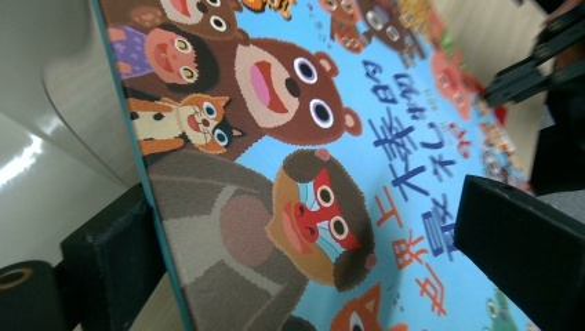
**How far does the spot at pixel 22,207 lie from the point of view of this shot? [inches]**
5 in

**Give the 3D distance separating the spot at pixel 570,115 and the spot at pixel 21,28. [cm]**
51 cm

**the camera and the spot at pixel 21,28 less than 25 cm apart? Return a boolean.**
True

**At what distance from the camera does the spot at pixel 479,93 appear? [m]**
0.25 m

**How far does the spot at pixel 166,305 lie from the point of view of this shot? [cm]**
14 cm

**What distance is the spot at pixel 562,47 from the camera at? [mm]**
220 mm

